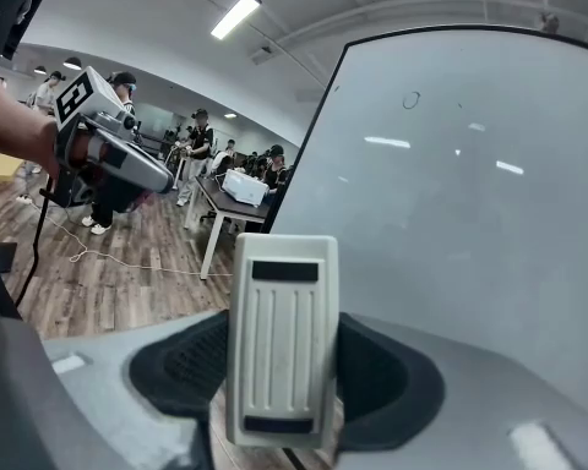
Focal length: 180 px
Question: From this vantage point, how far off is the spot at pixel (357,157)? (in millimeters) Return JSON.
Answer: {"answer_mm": 420}

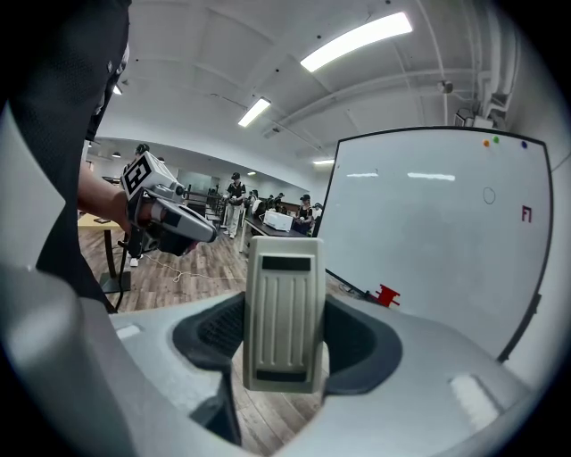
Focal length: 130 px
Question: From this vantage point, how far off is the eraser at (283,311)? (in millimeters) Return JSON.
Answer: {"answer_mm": 75}

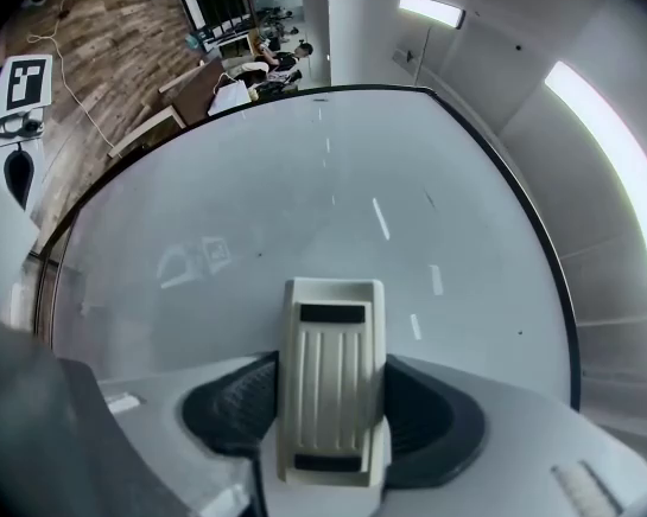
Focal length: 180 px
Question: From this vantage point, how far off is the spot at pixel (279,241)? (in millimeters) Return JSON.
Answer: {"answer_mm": 140}

